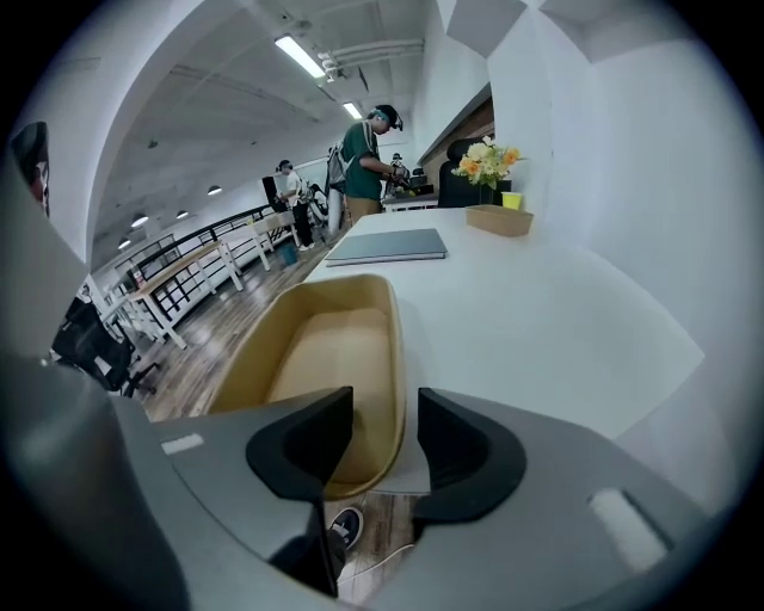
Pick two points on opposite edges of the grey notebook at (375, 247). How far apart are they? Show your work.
Physical size ~ 22.4 cm
Edges: (331, 251), (443, 242)
Size in the image = sqrt((443 - 331)**2 + (251 - 242)**2) = 112 px
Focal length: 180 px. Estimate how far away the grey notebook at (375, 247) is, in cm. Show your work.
Distance = focal length * physical size / size in the image = 180 * 22.4 / 112 = 36.0 cm
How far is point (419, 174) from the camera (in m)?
3.963
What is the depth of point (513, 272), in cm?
23.3
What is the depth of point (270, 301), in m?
1.792
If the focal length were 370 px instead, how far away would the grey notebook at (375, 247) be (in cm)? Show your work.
Distance = focal length * physical size / size in the image = 370 * 22.4 / 112 = 74.0 cm
